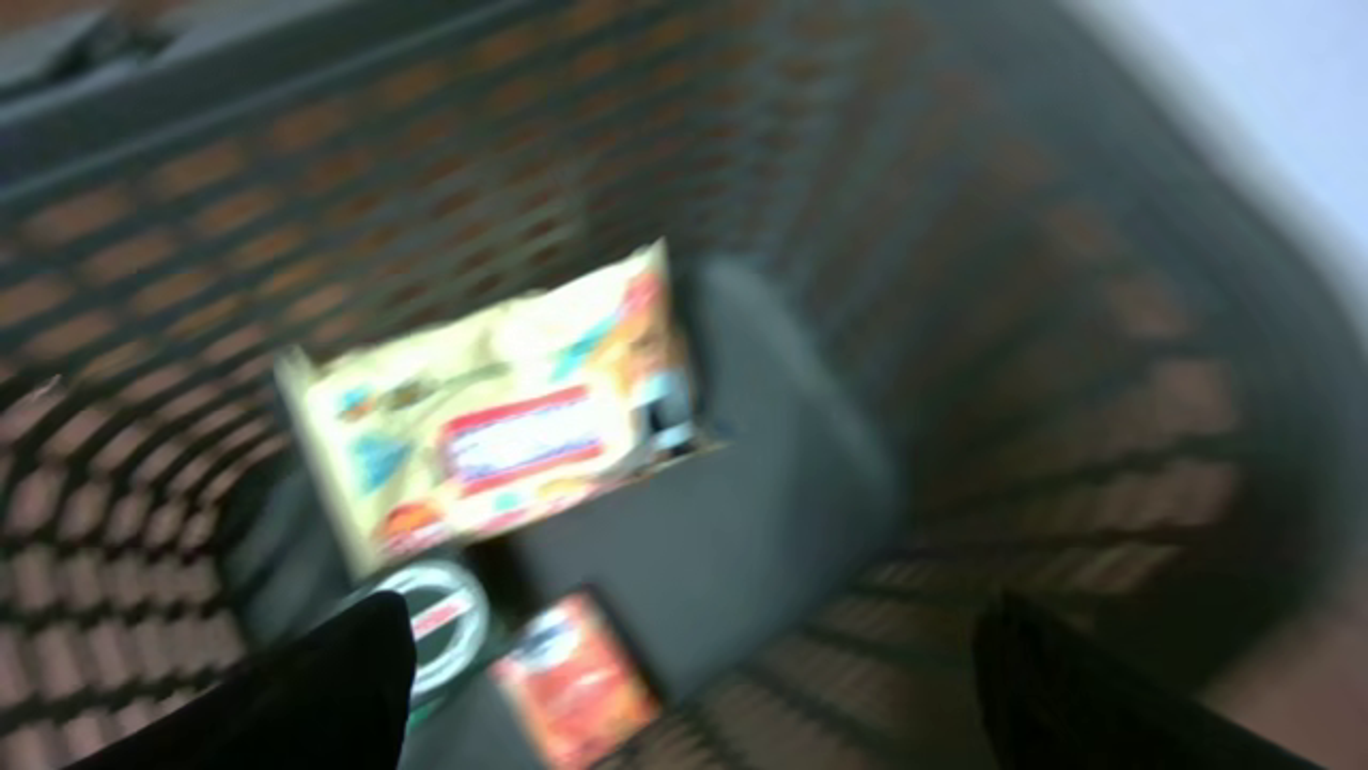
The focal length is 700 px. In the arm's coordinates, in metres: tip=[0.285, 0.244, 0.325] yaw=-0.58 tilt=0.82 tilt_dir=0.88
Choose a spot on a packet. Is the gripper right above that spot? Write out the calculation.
Packet: pixel (567, 676)
Going straight down, the gripper lands at: (621, 643)
Error right in the image ≈ -0.027 m
Error up in the image ≈ -0.017 m
Image right, in the arm's axes = (cos(yaw), sin(yaw)) = (cos(-0.58), sin(-0.58)) = (0.836, -0.548)
Image up, in the arm's axes = (-sin(yaw), cos(yaw)) = (0.548, 0.836)
Move = error right * image right + error up * image up = -0.027 * (0.836, -0.548) + (-0.017) * (0.548, 0.836) = (-0.032, 0.001) m
Goal = tip + move = (0.285, 0.244) + (-0.032, 0.001) = (0.253, 0.245) m
Length of the move = sqrt((-0.032)^2 + 0.001^2) = 0.032 m
Lined up (within 0.02 m)? 0.032 >= 0.02, so no
